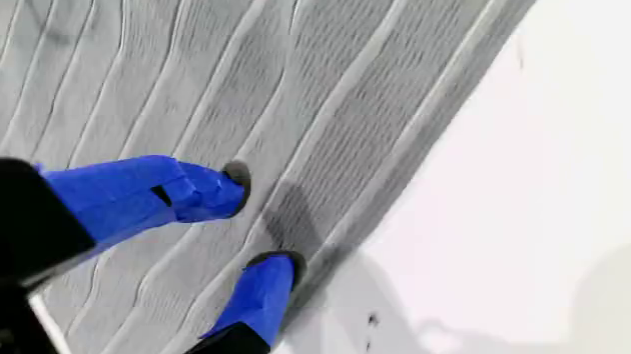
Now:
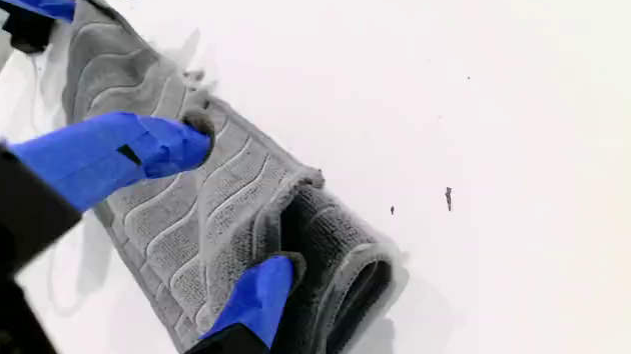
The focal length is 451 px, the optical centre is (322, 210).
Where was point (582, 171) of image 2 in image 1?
out of view
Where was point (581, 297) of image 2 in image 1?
out of view
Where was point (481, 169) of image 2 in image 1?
[554, 0]
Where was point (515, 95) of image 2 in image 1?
out of view
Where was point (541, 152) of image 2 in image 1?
out of view
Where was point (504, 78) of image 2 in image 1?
out of view
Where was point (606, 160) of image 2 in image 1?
out of view
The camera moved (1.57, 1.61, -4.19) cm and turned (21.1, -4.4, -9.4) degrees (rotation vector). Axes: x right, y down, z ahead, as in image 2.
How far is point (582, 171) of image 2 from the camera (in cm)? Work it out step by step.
In image 1: out of view, so can't triangulate
Depth ~ 14.3 cm
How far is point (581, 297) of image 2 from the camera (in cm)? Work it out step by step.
In image 1: out of view, so can't triangulate
Depth ~ 13.7 cm
